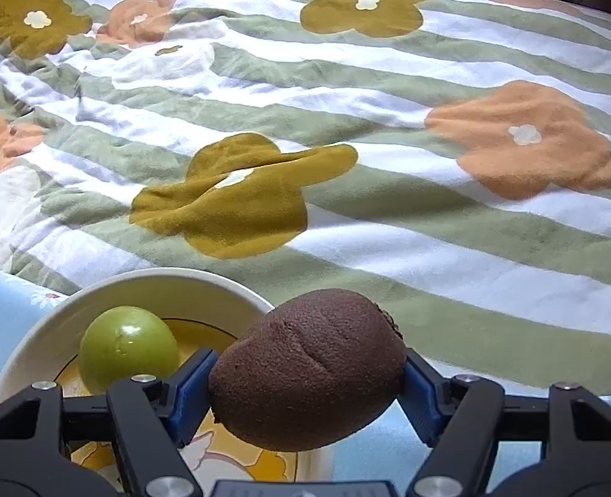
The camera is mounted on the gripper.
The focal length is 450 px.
camera to point (49, 437) distance pls
[centimetres] Round it.
Relative to the camera, point (49, 437) sits at a depth of 7 cm.
camera to point (477, 222) distance pls
[centimetres] Round it.
Relative to the camera, point (477, 222) sits at a depth of 51 cm.
camera to point (425, 247) distance pls
[centimetres] Round it.
Relative to the camera, point (425, 247) sits at a depth of 50 cm.
camera to point (441, 252) distance pls
[centimetres] Round it.
Relative to the camera, point (441, 252) sits at a depth of 49 cm.
camera to point (206, 159) distance pls
[centimetres] Round it.
Relative to the camera, point (206, 159) sits at a depth of 66 cm.
camera to point (591, 62) distance pls
[centimetres] Round it.
Relative to the camera, point (591, 62) sits at a depth of 69 cm.
What's the distance to point (217, 2) from the camera position? [centimetres] Round it.
Relative to the camera, point (217, 2) sits at a depth of 94 cm.
How far apart are point (441, 252) and point (477, 222) in real space, point to point? [centimetres] Round it.
From point (441, 252) to point (477, 222) it is 6 cm.
